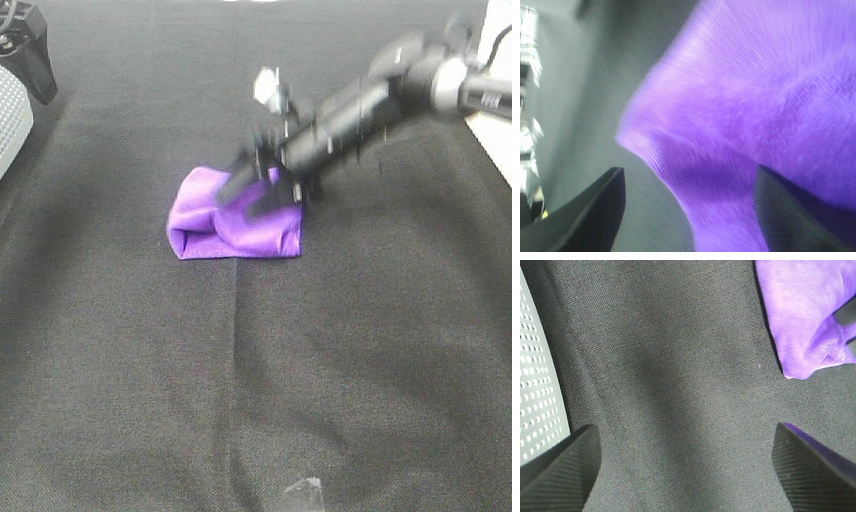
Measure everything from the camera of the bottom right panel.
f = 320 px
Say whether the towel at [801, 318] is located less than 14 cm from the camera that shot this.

no

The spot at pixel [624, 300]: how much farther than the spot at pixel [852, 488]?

23.5 cm

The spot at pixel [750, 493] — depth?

32.6 cm

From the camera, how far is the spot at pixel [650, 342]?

31.5 cm

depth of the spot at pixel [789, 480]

11.0 cm

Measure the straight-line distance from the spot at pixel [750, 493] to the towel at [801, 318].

18.2 cm

